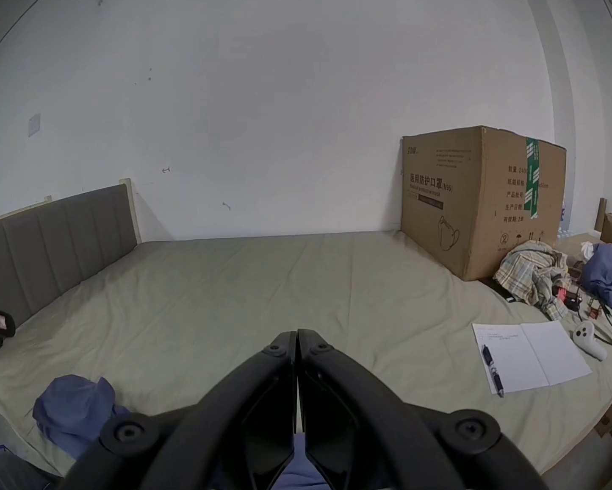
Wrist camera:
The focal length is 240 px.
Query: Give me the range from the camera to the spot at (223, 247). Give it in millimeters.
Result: 1068 mm
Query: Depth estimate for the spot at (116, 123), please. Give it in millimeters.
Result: 994 mm
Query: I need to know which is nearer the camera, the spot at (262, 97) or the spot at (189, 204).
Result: the spot at (262, 97)
